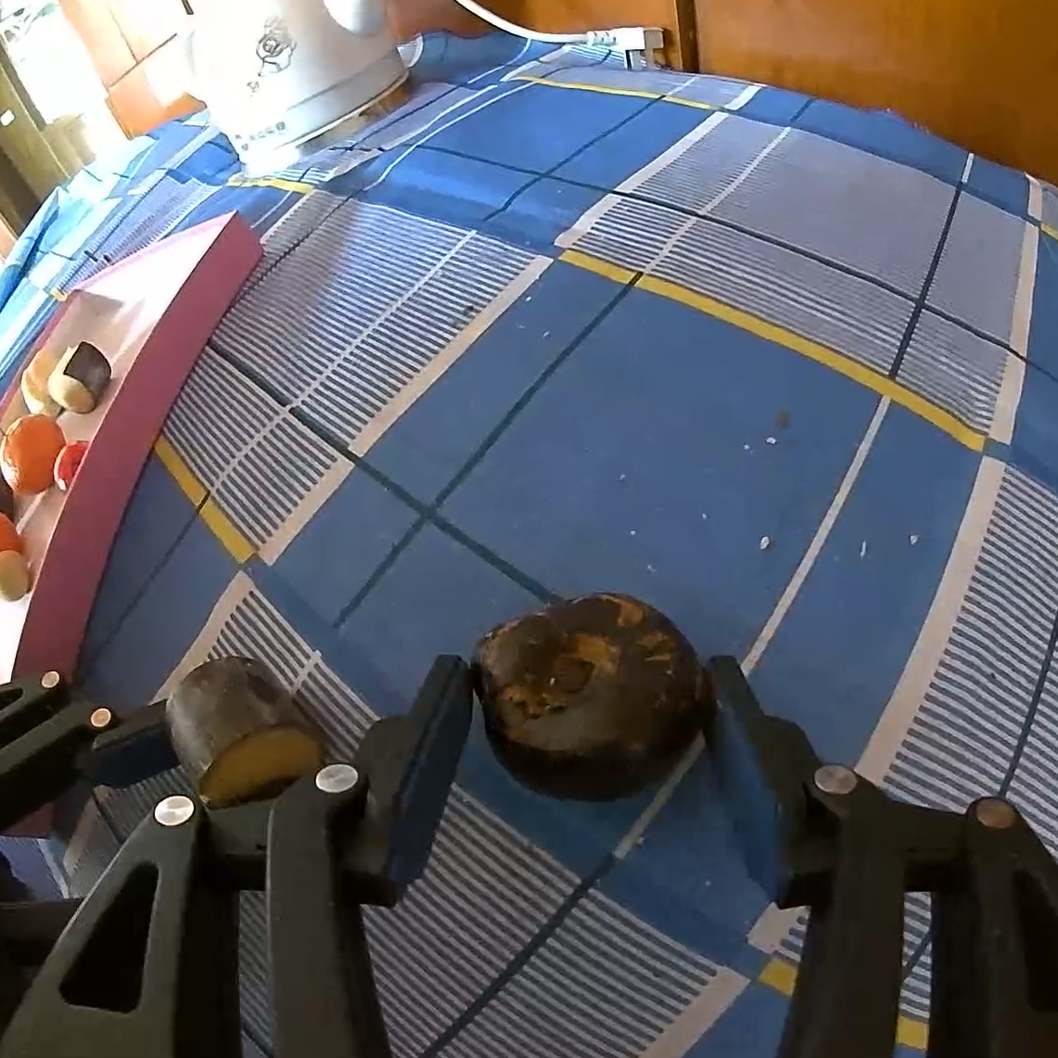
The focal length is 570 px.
(1) If an object at the centre and the kettle were listed from right to left, would the kettle be listed before or after the centre object?
Solution: after
(2) To stretch a string straight from the camera to one object, which needs the shorter string, the dark round fruit @ x=593, y=691 or the kettle?
Solution: the dark round fruit
(3) If a tool sweeps the kettle leftward in the camera image, does the kettle get closer to the dark round fruit @ x=593, y=691?
Solution: no
(4) Does the kettle miss out on being the more distant of it and the dark round fruit @ x=593, y=691 from the lens?
Solution: no
(5) In pixel coordinates with the origin at the top-left and y increasing downward, which has the larger y value: the kettle or the dark round fruit @ x=593, y=691?
Solution: the dark round fruit
